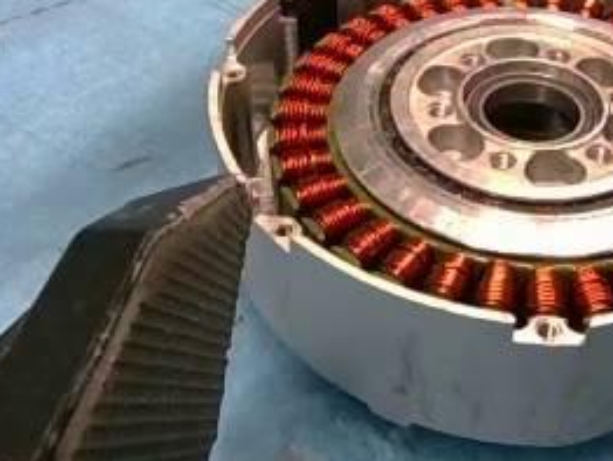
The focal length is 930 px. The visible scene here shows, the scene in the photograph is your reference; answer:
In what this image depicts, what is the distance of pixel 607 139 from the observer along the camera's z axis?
0.415 feet

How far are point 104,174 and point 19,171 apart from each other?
14 millimetres

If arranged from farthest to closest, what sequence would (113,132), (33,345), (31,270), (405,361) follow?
1. (113,132)
2. (31,270)
3. (405,361)
4. (33,345)

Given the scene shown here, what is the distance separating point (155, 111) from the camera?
17.6 cm

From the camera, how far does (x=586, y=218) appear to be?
11.5 centimetres

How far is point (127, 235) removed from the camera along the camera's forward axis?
8.2 centimetres

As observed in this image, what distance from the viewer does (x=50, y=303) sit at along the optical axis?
0.247 ft

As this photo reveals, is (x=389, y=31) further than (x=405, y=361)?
Yes

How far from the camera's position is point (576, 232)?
0.113m

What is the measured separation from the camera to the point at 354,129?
0.130 meters

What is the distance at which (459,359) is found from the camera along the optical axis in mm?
102

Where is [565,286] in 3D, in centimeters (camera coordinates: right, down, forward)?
(3.1, 0.7, 11.0)

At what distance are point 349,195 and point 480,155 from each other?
1.9 centimetres

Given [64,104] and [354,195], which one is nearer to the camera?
[354,195]

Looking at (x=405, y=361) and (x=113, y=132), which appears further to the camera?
(x=113, y=132)

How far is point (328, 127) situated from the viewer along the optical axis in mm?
133

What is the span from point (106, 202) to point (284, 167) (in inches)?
1.70

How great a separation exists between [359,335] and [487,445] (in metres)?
0.026

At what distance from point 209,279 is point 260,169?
44mm

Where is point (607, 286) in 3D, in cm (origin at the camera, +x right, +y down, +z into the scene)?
(3.5, 0.7, 10.7)

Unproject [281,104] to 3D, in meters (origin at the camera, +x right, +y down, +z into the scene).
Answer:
(-0.004, -0.019, 0.138)

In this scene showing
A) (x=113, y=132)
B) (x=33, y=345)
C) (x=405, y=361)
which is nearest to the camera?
(x=33, y=345)
